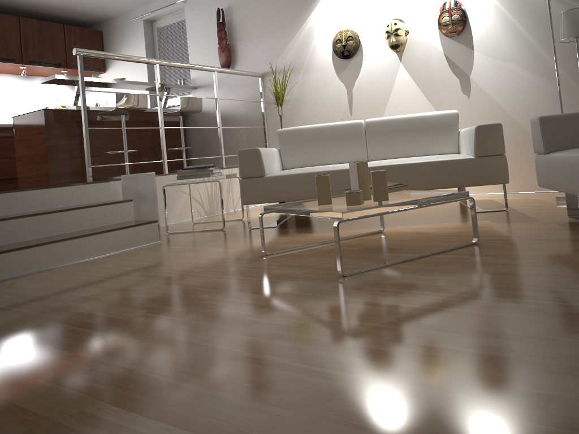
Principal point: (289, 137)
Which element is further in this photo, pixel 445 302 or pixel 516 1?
pixel 516 1

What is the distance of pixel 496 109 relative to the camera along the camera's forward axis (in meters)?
4.27

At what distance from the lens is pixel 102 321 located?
1650mm

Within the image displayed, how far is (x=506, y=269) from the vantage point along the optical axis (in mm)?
1814

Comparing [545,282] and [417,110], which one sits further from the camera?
[417,110]

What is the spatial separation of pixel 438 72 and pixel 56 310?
372cm

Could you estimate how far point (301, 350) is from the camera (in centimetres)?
124

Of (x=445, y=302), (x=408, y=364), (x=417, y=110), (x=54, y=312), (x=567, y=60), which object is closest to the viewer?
(x=408, y=364)

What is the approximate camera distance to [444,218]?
10.4 ft

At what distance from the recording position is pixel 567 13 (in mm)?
3369

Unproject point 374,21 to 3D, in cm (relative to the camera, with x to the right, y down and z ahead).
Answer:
(84, -116, 491)

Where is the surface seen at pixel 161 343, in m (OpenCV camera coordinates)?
(-0.36, 0.58, 1.39)

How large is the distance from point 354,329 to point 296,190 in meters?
2.04

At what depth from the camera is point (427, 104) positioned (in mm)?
4616

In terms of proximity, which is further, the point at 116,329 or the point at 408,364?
the point at 116,329

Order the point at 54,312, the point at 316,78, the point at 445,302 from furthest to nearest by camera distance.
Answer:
the point at 316,78 → the point at 54,312 → the point at 445,302

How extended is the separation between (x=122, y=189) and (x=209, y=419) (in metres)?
3.16

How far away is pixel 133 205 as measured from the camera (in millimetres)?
3519

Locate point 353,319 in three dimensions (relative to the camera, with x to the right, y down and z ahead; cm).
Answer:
(18, 53, 143)

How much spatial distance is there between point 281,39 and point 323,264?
3.78 m

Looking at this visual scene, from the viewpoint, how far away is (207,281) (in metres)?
2.09

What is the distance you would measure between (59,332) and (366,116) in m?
3.81

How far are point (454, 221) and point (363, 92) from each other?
2.20 meters
